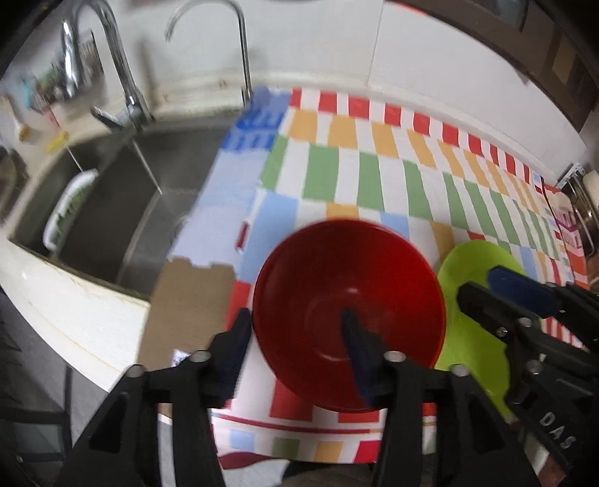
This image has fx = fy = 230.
the spot at <237, 129> distance to camera: 32.2 cm
distant one of the spot at <316, 364>, the spot at <215, 188>: The spot at <215, 188>
the spot at <311, 175> depth estimate: 27.1 cm
distance camera to the spot at <302, 213>: 24.3 cm
closest to lens, the spot at <235, 267> or the spot at <357, 171>: The spot at <235, 267>
